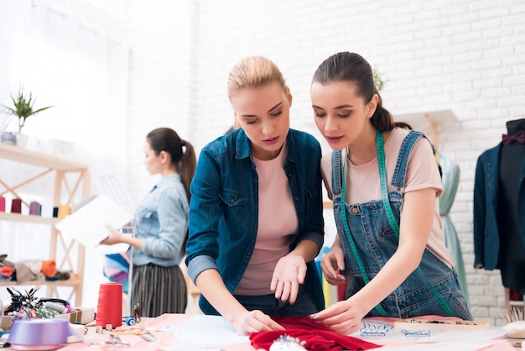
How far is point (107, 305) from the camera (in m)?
1.301
